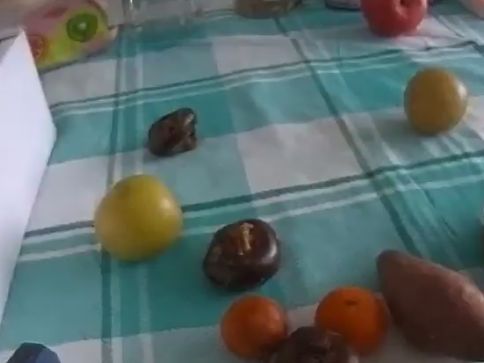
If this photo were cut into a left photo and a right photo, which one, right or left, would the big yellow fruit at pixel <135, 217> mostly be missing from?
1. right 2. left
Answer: 1.
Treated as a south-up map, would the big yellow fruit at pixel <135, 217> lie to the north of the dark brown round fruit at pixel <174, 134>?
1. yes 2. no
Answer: 1.
